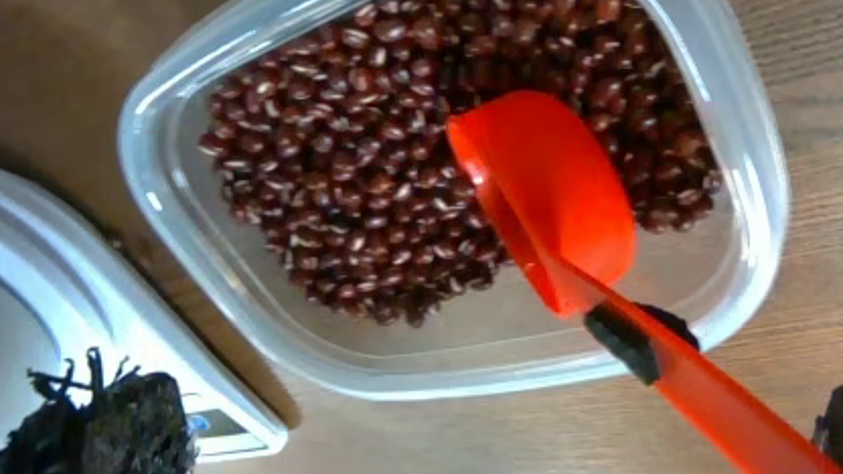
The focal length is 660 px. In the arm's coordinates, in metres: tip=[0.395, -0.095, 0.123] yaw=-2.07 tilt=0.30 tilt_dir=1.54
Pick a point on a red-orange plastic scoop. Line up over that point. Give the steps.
Red-orange plastic scoop: pixel (529, 154)
Going straight down, the gripper lands at: (594, 155)
Offset right in the picture ≈ -0.014 m
Offset up in the picture ≈ 0.001 m
Picture right, in the arm's axes = (cos(yaw), sin(yaw)) = (cos(-2.07), sin(-2.07)) = (-0.479, -0.878)
Picture up, in the arm's axes = (-sin(yaw), cos(yaw)) = (0.878, -0.479)
Move = offset right * picture right + offset up * picture up = -0.014 * (-0.479, -0.878) + 0.001 * (0.878, -0.479) = (0.008, 0.012) m
Target = tip + move = (0.395, -0.095) + (0.008, 0.012) = (0.403, -0.083) m
Length of the move = sqrt(0.008^2 + 0.012^2) = 0.014 m
Already lined up (within 0.02 m)? 0.014 < 0.02, so yes
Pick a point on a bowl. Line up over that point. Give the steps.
Bowl: pixel (495, 345)
Going straight down, the gripper lands at: (594, 155)
Offset right in the picture ≈ -0.022 m
Offset up in the picture ≈ -0.060 m
Picture right, in the arm's axes = (cos(yaw), sin(yaw)) = (cos(-2.07), sin(-2.07)) = (-0.479, -0.878)
Picture up, in the arm's axes = (-sin(yaw), cos(yaw)) = (0.878, -0.479)
Move = offset right * picture right + offset up * picture up = -0.022 * (-0.479, -0.878) + (-0.060) * (0.878, -0.479) = (-0.042, 0.048) m
Target = tip + move = (0.395, -0.095) + (-0.042, 0.048) = (0.353, -0.047) m
Length of the move = sqrt((-0.042)^2 + 0.048^2) = 0.064 m
Already lined up (within 0.02 m)? 0.064 >= 0.02, so no
